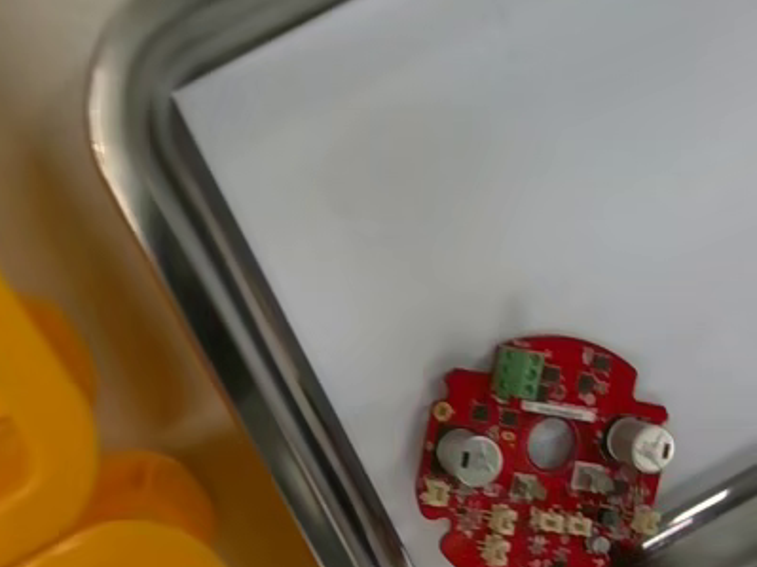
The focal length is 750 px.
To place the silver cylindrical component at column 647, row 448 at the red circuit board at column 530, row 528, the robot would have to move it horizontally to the left in the image.
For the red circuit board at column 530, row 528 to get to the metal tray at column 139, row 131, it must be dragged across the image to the left.
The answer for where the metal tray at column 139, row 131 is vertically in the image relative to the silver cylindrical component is up.
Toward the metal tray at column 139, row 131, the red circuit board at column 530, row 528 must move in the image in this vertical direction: up.
